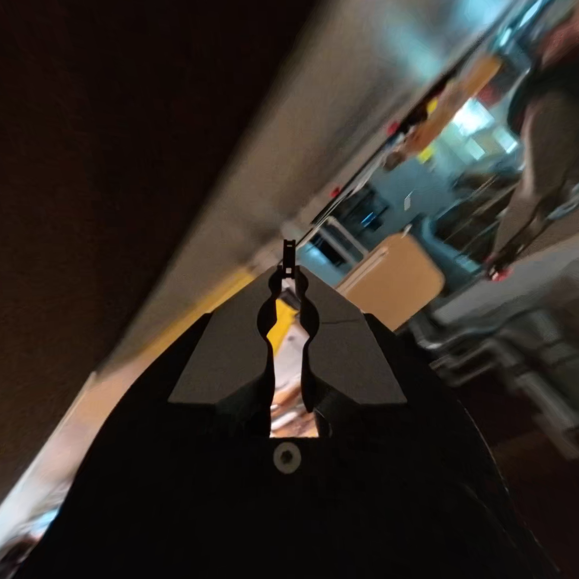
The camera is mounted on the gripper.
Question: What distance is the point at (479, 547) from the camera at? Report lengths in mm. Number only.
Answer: 39

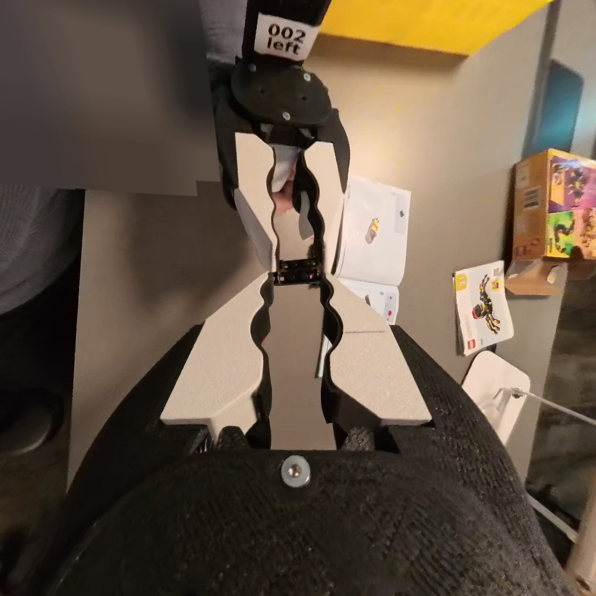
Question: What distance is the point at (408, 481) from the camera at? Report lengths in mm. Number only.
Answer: 49

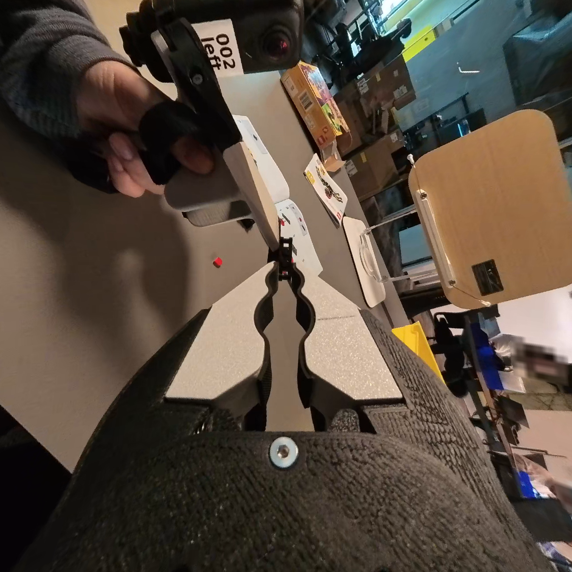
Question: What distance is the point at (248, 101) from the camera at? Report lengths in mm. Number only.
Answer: 380

